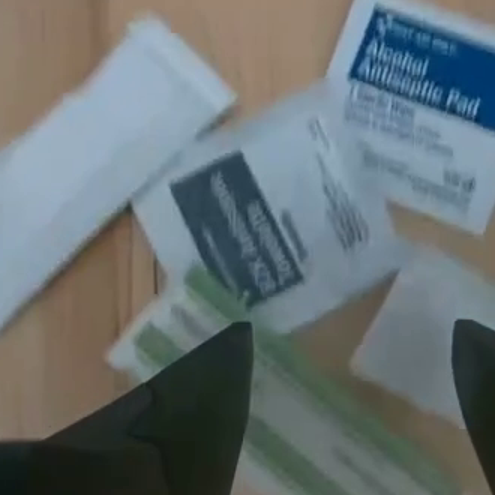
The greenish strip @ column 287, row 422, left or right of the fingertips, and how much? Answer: Left: 1.6 cm
